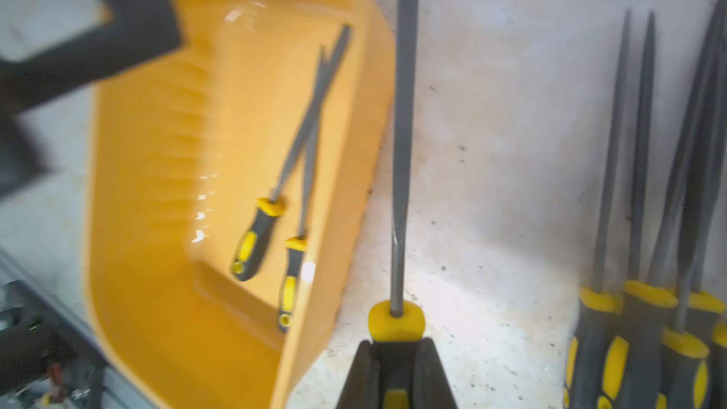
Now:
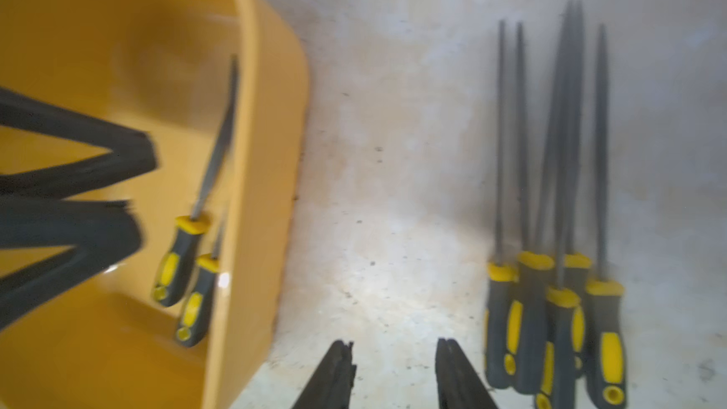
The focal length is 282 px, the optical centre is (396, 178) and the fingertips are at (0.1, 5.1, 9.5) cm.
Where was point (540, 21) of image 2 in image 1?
[680, 10]
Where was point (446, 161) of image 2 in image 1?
[540, 167]
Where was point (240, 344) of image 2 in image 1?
[311, 328]
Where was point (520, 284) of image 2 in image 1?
[624, 318]
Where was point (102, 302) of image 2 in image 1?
[188, 268]
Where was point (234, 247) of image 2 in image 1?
[321, 235]
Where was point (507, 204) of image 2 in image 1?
[612, 223]
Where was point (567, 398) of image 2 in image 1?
out of view
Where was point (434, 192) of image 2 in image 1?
[522, 200]
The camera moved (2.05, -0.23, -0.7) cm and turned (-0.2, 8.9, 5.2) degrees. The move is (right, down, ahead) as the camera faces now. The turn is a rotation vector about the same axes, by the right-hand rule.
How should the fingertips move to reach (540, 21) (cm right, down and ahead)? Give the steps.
Match in image 1: (680, 10)
Lens distortion: small
Without the rotation = (680, 10) rotated by (0.2, -8.9, -5.2) degrees = (590, 9)
Disparity in x = 590 - 540 = 50 px
Pixels from centre = 590 - 396 = 194 px
Depth = (focal length · move right - pixels from centre · move ahead) / disparity = (282 · 2.05 - 194 · (-0.7)) / 50 = (578.1 - (-135.8)) / 50 = 713.9 / 50 = 14.3 cm
Right of the camera ≈ 7.4 cm
Down from the camera ≈ -7.5 cm
From the fingertips = (right, down, depth) - fingertips = (7.4, -7.5, 14.3) - (0.1, 5.1, 9.5) = (7.3, -12.6, 4.8) cm
Between the fingers? no
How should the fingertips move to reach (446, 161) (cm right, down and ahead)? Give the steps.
Match in image 1: (540, 167)
Lens distortion: small
Without the rotation = (540, 167) rotated by (0.2, -8.9, -5.2) degrees = (487, 156)
Disparity in x = 487 - 446 = 41 px
Pixels from centre = 487 - 396 = 91 px
Depth = (focal length · move right - pixels from centre · move ahead) / disparity = (282 · 2.05 - 91 · (-0.7)) / 41 = (578.1 - (-63.7)) / 41 = 641.8 / 41 = 15.7 cm
Right of the camera = (x - centre x) · depth / focal length = (446 - 396) · 15.7 / 282 = 2.8 cm
Down from the camera = (y - centre y) · depth / focal length = (161 - 178) · 15.7 / 282 = -0.9 cm
From the fingertips = (right, down, depth) - fingertips = (2.8, -0.9, 15.7) - (0.1, 5.1, 9.5) = (2.7, -6.0, 6.2) cm
Between the fingers? no
